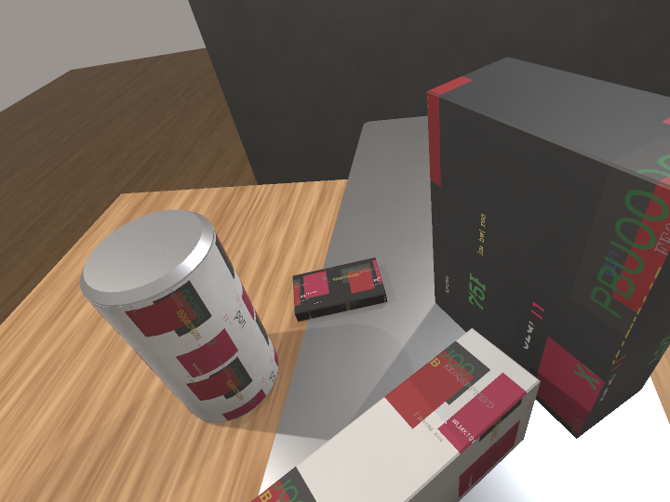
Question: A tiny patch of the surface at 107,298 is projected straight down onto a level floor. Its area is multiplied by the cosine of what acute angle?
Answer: ~45°.

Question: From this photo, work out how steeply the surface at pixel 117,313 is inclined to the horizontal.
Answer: ~90°.

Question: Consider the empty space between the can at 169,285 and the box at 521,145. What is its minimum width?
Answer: ~11.6 cm.

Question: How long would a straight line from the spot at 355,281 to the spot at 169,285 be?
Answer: ~15.7 cm.

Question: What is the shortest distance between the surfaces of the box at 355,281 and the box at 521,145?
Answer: ~3.4 cm.

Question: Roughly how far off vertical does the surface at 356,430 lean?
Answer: ~90°.

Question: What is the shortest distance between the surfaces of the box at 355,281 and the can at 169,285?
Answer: ~2.6 cm.

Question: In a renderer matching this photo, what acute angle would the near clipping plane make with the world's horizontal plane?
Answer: ~48°.

